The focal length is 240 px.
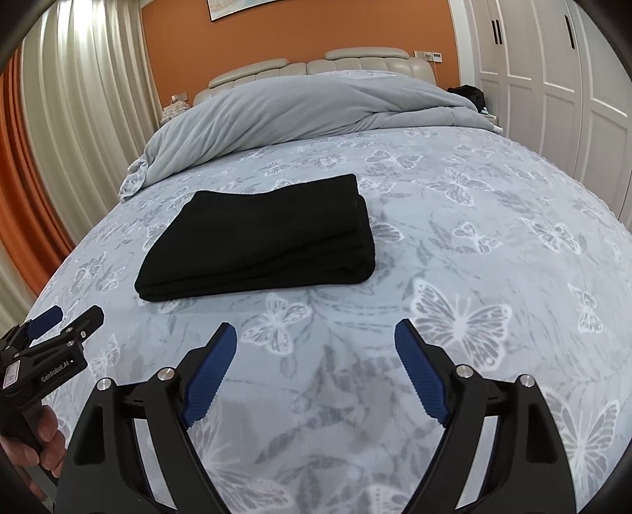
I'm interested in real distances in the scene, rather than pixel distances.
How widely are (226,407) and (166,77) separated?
7.836ft

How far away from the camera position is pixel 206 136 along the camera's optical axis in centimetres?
74.0

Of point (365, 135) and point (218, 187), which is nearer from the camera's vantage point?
point (218, 187)

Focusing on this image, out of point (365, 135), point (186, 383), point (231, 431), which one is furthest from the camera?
point (365, 135)

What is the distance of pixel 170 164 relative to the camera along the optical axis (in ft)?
2.502

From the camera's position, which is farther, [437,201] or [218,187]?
[218,187]

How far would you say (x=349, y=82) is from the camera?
0.736 m

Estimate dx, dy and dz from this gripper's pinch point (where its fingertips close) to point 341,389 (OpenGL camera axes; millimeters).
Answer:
(17, -65, -38)

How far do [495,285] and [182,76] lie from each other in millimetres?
2327

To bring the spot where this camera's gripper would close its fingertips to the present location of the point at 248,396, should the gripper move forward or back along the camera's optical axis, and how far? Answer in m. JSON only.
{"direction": "forward", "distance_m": 0.040}

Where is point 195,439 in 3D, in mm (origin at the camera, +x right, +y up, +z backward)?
(-100, -150, -138)

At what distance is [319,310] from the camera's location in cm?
22.9

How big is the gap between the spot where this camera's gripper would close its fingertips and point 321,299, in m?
0.110

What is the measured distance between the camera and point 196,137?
0.737 meters

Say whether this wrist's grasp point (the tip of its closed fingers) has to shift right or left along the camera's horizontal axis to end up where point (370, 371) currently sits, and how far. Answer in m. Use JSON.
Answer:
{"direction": "right", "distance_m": 0.040}

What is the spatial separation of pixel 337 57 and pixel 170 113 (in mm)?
1394

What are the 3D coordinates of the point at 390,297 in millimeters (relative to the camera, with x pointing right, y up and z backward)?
(71, -39, -228)

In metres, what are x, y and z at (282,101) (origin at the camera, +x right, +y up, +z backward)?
(-0.121, 0.534, -0.711)

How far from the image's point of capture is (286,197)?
0.323 metres

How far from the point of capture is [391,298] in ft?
0.743

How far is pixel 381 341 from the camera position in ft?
0.637

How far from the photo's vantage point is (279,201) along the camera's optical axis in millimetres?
319

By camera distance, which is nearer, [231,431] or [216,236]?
[231,431]

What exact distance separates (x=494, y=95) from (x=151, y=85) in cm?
277.6

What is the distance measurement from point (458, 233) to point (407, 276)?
0.114 meters

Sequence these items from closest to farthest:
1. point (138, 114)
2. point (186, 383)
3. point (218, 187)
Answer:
1. point (186, 383)
2. point (218, 187)
3. point (138, 114)

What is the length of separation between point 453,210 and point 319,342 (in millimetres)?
283
